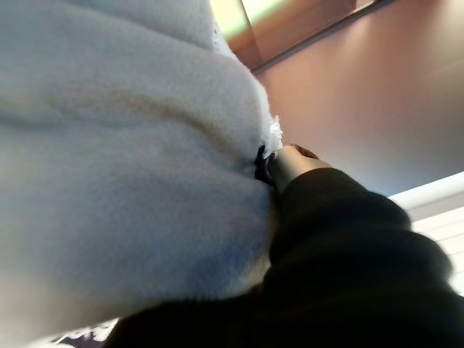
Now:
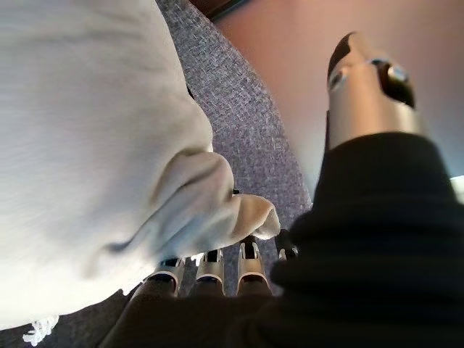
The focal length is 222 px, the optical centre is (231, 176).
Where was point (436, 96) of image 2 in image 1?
[364, 156]
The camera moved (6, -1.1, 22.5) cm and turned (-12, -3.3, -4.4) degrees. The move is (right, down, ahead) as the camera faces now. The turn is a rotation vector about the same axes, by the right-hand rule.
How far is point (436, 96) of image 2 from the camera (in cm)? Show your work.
Match in image 1: (364, 156)
Lens distortion: small
Corrected for the turn = (364, 156) rotated by (12, 3.3, 4.4) degrees = (391, 118)
Shift in x = 391 - 436 = -45 px
Pixels from centre = 391 - 231 = 160 px
Depth = (focal length * move right - pixels from centre * move ahead) / shift = (222 * 6 - 160 * 22.5) / (-45) = (1332 - 3600) / (-45) = -2268 / (-45) = 50.4 cm
